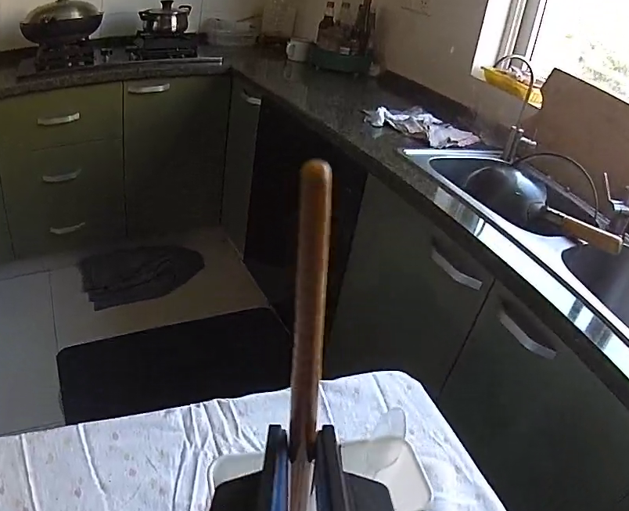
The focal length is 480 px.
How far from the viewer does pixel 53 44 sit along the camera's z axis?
1479 millimetres

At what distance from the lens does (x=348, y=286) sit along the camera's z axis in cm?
120.5

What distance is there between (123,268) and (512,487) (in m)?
1.62

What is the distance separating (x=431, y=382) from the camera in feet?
3.13

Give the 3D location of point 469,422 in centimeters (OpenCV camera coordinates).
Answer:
(30.4, 31.6, 85.6)

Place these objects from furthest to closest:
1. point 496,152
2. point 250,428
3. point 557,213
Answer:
1. point 496,152
2. point 557,213
3. point 250,428

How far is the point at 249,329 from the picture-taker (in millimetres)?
1662

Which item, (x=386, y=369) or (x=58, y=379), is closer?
(x=386, y=369)

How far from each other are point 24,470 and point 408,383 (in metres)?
0.47

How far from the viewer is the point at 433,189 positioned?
0.92 m

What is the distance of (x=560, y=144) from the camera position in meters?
1.12

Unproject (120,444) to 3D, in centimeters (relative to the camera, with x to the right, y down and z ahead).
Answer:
(-20.5, 19.3, 44.7)

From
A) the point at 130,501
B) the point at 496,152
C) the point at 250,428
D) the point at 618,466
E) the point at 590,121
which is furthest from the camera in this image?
the point at 496,152

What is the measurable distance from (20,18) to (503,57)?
1.88 m

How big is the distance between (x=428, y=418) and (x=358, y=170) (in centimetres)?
66.9

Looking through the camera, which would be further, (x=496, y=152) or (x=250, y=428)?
(x=496, y=152)

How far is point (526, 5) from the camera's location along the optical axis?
132.5cm

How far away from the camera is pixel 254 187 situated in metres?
1.65

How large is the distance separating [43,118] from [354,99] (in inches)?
40.86

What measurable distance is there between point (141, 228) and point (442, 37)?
4.480 feet

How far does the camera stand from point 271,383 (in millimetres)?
1458

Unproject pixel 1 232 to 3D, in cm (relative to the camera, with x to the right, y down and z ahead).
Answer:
(-118.5, -12.9, 156.3)

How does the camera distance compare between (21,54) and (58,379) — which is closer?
(58,379)
